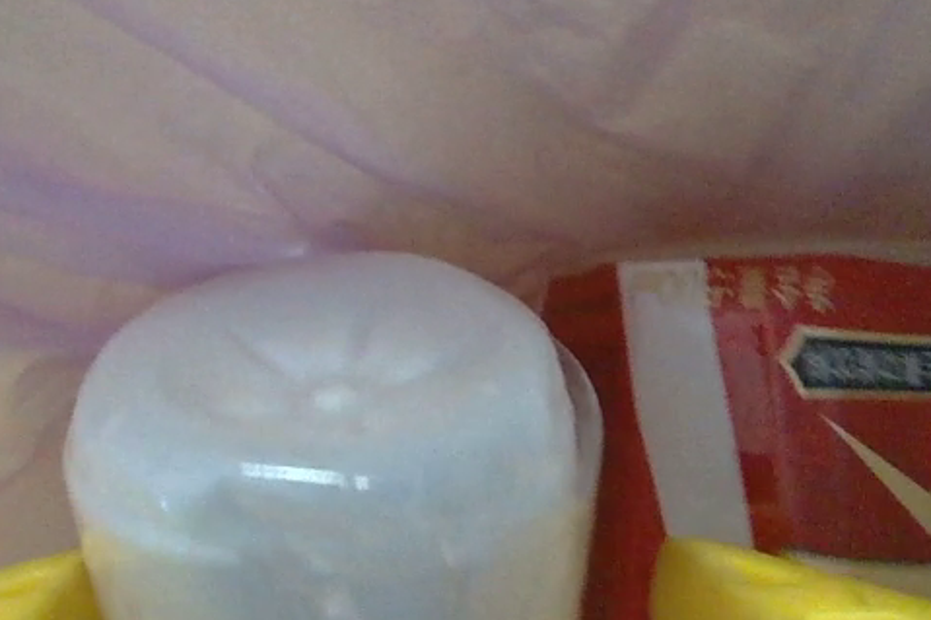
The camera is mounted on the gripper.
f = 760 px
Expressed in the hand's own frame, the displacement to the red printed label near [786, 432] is 0.047 meters to the right, 0.019 meters up and 0.004 meters forward.
